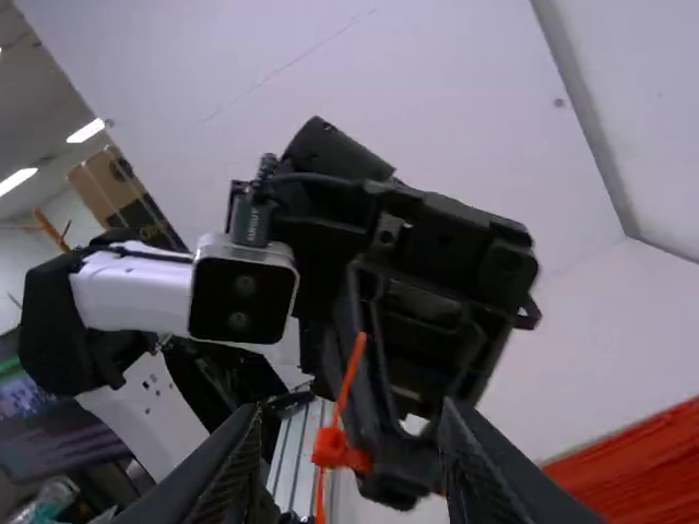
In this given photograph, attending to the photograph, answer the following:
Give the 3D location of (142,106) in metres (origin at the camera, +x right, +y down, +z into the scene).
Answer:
(-0.377, -0.291, 0.769)

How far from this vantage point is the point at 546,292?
827 millimetres

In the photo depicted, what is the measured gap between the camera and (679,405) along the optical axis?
0.480 meters

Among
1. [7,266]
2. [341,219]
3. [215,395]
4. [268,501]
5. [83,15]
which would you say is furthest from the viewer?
[7,266]

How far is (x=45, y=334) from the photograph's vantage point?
13.07 inches

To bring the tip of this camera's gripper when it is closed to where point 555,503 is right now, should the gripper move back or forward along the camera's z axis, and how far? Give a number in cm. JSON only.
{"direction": "back", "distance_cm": 4.1}

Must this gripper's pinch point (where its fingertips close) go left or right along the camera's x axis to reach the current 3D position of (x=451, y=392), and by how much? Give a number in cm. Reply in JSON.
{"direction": "right", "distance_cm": 3.3}

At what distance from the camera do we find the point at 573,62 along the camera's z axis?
74.4cm

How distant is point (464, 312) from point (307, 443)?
2.188ft

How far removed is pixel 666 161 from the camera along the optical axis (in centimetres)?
65.5

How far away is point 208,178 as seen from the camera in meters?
0.807

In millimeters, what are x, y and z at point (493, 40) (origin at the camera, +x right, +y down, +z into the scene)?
(248, -395, 741)

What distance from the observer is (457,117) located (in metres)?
0.778

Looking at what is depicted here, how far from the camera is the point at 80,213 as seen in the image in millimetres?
3124

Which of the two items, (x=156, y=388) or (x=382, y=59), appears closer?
(x=156, y=388)

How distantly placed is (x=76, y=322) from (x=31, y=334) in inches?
1.77

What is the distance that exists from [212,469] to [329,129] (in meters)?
0.204

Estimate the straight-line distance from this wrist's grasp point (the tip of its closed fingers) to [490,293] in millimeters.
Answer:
86

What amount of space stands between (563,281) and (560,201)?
0.154 meters

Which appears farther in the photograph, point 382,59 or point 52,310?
point 382,59

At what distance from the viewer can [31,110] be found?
10.632ft

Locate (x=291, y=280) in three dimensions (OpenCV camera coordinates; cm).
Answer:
(-2.4, 0.5, 17.5)

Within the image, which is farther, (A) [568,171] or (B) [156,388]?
(A) [568,171]

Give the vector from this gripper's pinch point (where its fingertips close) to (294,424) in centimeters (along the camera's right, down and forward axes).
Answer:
(-10.9, 26.7, 72.6)

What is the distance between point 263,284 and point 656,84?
67.8 centimetres

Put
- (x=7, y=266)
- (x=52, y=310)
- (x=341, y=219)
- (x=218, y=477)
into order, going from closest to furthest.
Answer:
(x=218, y=477), (x=341, y=219), (x=52, y=310), (x=7, y=266)
